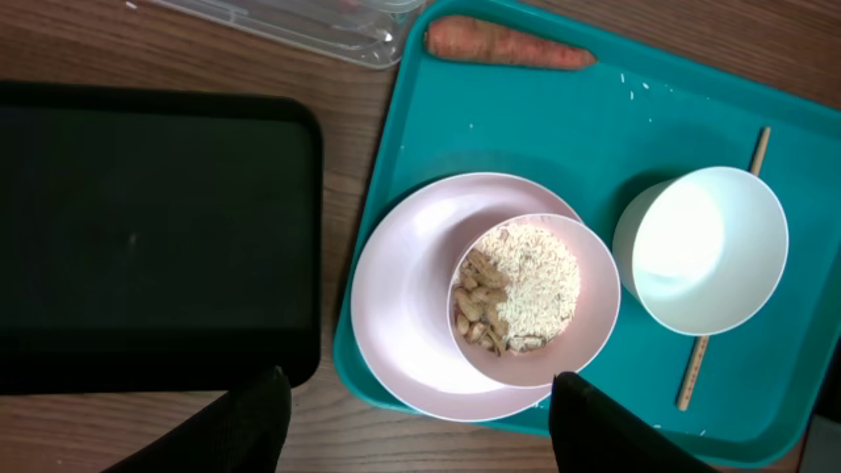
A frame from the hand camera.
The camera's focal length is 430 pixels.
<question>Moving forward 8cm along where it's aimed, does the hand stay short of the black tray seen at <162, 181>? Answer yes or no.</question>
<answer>Yes</answer>
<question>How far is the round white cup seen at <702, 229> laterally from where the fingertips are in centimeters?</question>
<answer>Right 22.2cm</answer>
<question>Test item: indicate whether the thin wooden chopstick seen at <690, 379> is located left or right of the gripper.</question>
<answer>Right</answer>
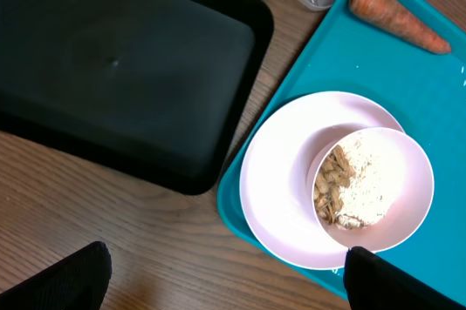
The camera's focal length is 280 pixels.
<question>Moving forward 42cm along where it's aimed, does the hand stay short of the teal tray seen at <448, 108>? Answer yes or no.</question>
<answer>No</answer>
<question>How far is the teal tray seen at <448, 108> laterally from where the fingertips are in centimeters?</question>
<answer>Right 24.4cm</answer>
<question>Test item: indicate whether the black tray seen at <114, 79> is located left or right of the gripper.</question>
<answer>Left</answer>
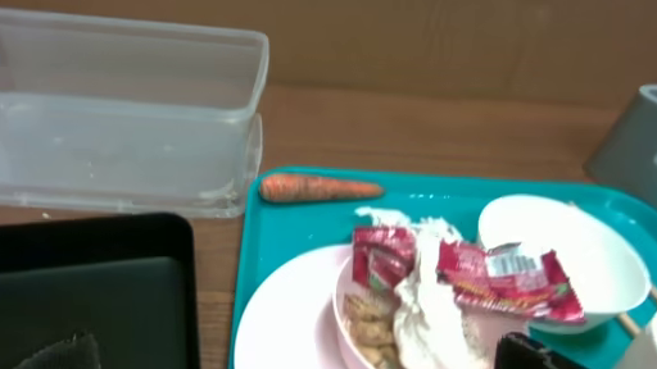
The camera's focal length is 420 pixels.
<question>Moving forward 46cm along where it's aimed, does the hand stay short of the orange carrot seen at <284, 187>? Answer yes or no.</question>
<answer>No</answer>
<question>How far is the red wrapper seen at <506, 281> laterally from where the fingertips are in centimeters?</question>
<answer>Right 13.5cm</answer>
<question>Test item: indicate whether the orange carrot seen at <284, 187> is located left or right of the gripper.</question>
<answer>Left</answer>
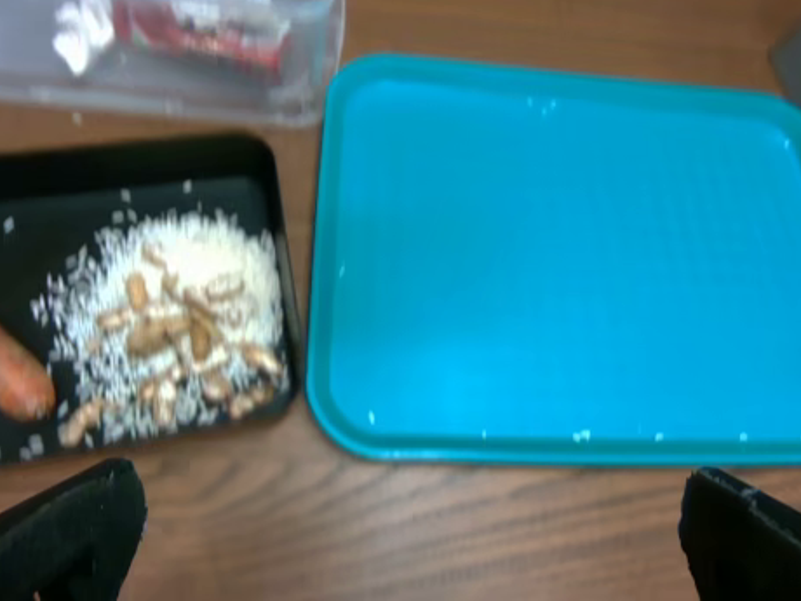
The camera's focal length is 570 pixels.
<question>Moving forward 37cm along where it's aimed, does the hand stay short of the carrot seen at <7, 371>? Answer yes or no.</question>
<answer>No</answer>
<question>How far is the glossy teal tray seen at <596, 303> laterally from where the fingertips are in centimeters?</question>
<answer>Right 12.7cm</answer>
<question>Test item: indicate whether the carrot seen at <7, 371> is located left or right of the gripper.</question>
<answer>Left</answer>
